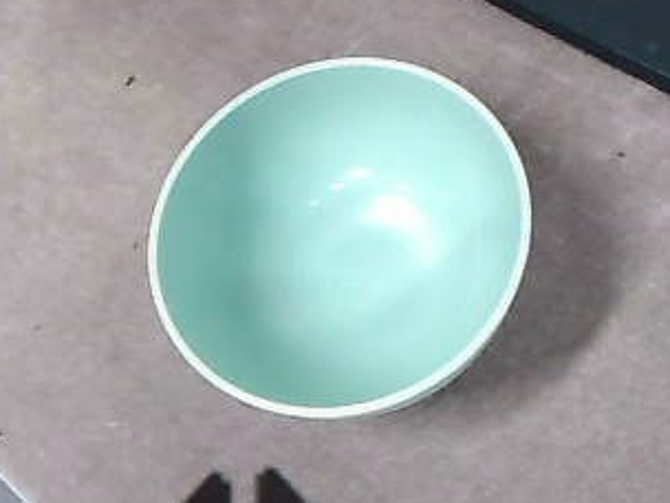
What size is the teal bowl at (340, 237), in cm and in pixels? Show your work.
Real span ≈ 12.0 cm
Edges: (150, 239), (530, 239)
Span in pixels = 530 - 150 = 380 px
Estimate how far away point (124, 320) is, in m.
0.381
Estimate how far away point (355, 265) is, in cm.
35.8
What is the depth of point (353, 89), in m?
0.335
